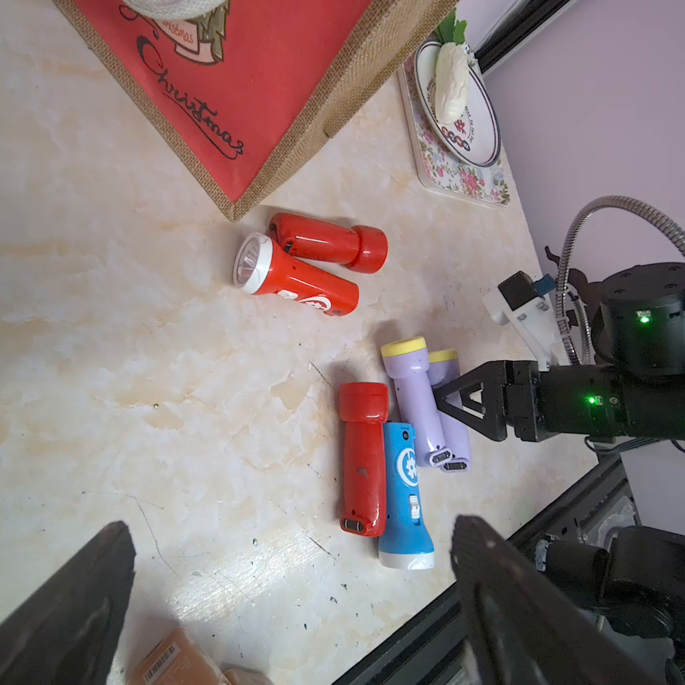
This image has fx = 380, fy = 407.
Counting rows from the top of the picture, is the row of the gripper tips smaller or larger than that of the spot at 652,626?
Smaller

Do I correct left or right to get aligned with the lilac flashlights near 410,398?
Right

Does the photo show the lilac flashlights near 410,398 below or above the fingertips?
Above

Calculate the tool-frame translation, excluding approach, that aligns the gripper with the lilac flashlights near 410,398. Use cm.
12.1 centimetres to the right / 14.4 centimetres down

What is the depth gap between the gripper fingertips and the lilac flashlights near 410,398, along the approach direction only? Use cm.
25.3 centimetres

